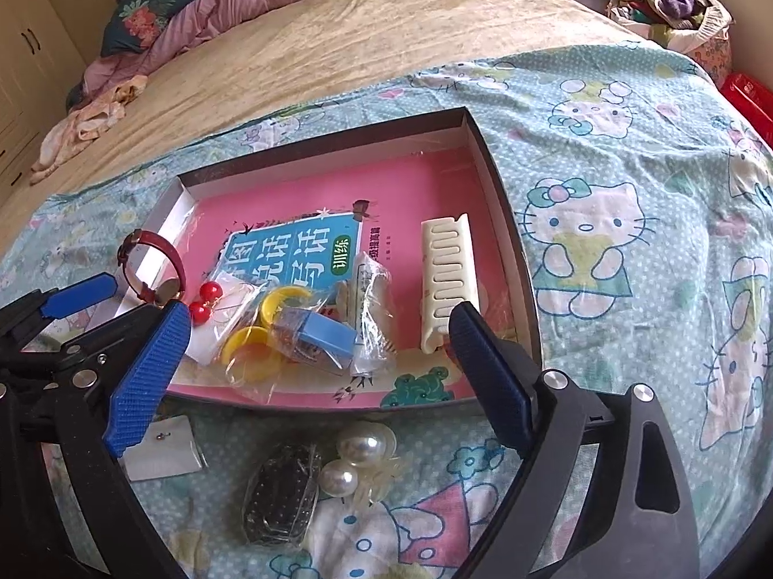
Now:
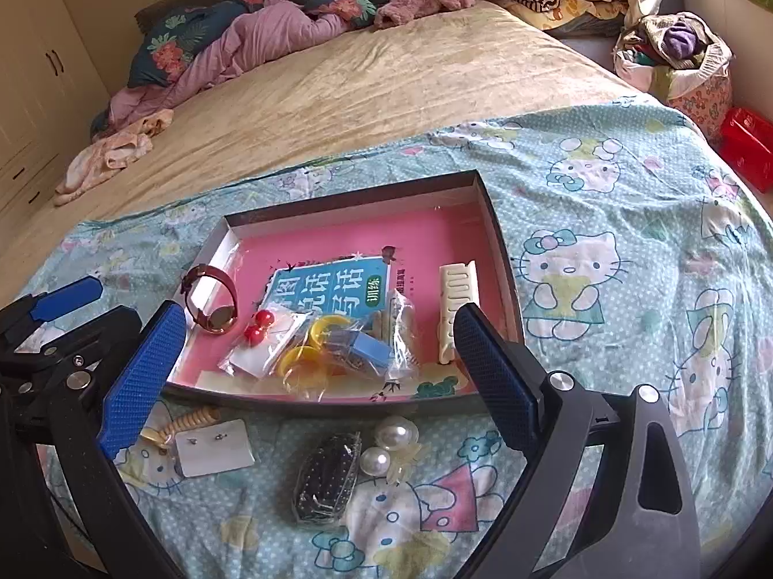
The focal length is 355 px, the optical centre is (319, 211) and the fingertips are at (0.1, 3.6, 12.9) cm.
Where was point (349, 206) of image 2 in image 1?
[316, 155]
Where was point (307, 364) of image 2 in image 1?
[256, 350]
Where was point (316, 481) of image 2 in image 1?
[267, 500]
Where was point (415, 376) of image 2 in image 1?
[391, 368]
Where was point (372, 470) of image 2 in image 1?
[335, 490]
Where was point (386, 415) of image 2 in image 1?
[353, 419]
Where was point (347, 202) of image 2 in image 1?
[313, 150]
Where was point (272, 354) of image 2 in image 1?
[218, 336]
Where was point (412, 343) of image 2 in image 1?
[386, 323]
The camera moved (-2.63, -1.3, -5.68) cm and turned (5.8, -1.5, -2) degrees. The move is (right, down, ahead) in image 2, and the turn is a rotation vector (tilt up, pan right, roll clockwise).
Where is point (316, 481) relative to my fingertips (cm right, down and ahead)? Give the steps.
In image 1: (267, 500)
Lens distortion: too large to triangulate
Depth ≈ 17.3 cm
Right of the camera ≈ -0.2 cm
Down from the camera ≈ 16.9 cm
Offset = (right, down, depth) - fingertips = (-0.2, 16.9, 17.3) - (0.1, 3.6, 12.9) = (-0.3, 13.3, 4.4) cm
Would the fingertips close on that exact spot? no
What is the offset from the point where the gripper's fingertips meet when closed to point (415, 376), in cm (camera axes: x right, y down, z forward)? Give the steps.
In image 1: (391, 368)
Lens distortion: too large to triangulate
Depth ≈ 21.5 cm
Right of the camera ≈ 6.5 cm
Down from the camera ≈ 11.2 cm
Offset = (right, down, depth) - fingertips = (6.5, 11.2, 21.5) - (0.1, 3.6, 12.9) = (6.4, 7.6, 8.6) cm
Would the fingertips close on that exact spot? no
